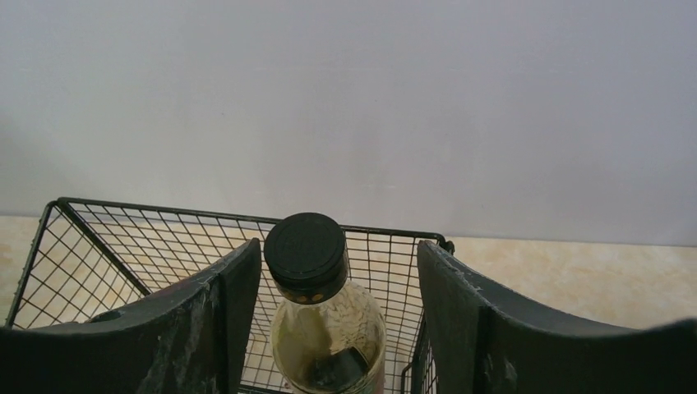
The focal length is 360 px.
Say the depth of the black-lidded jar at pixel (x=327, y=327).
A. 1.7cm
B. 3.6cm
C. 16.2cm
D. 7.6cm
C
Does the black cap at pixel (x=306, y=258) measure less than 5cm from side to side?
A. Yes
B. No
A
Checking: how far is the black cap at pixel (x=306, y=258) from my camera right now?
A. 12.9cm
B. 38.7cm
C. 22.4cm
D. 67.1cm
A
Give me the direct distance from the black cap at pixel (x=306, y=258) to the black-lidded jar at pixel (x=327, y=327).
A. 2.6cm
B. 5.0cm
B
